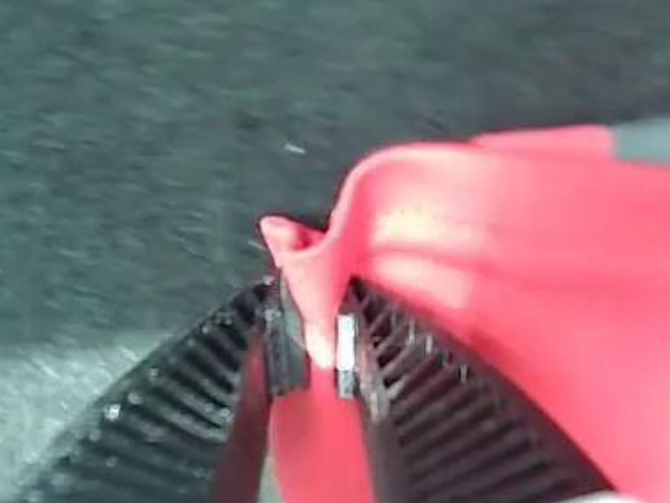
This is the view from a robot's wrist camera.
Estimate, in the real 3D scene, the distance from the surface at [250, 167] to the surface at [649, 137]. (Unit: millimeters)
around 62 mm

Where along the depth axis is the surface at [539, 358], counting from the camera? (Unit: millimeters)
around 129 mm

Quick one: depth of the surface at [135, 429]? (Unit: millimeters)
around 96 mm

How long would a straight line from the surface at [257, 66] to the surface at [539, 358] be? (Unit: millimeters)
around 64 mm

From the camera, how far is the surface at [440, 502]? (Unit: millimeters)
around 86 mm

